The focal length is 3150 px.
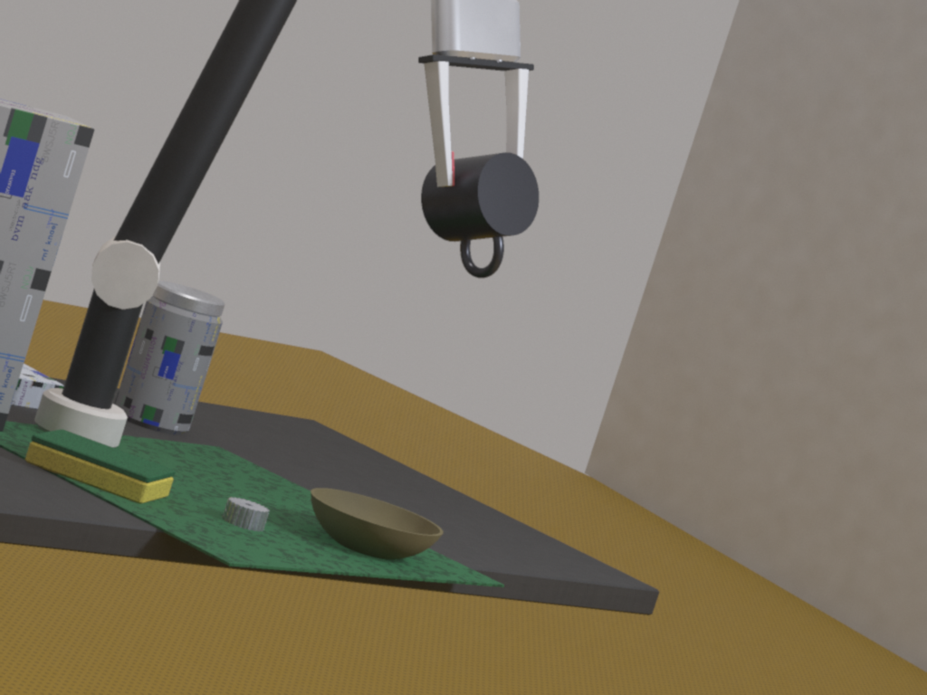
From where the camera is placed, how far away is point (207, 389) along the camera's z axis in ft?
25.921

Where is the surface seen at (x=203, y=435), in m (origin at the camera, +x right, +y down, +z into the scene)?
(-0.263, 0.089, 3.184)

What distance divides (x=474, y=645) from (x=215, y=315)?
2.854 meters

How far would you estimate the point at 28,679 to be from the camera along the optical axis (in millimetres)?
4677

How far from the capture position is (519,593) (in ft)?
9.831

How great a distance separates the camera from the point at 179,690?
489.4 cm

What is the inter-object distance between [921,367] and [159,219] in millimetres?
4710

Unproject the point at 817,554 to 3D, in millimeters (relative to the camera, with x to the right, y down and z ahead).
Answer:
(854, 498, 7592)

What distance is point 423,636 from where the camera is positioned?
19.154 feet

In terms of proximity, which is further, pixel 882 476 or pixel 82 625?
pixel 882 476

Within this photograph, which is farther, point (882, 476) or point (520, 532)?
point (882, 476)

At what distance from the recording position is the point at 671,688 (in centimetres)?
608.8

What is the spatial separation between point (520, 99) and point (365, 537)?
1.511ft

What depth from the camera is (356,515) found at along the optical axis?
2.897 metres

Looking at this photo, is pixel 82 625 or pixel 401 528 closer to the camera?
pixel 401 528

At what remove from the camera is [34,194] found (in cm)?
280.4

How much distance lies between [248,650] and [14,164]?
260.2 centimetres
